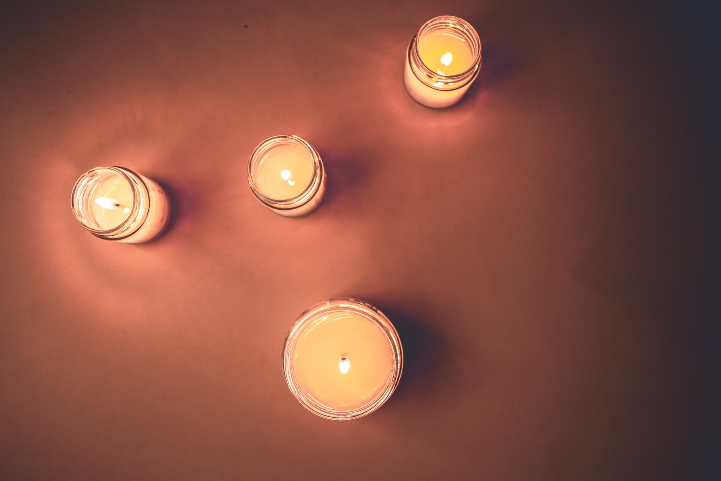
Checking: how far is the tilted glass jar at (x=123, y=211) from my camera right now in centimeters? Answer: approx. 29.3 cm
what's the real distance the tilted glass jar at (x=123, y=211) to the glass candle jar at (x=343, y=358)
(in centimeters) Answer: approx. 17.1 cm
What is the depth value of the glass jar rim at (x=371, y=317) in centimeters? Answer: approx. 27.6 cm
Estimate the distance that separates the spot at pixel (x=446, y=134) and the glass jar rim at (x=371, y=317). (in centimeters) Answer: approx. 13.5 cm
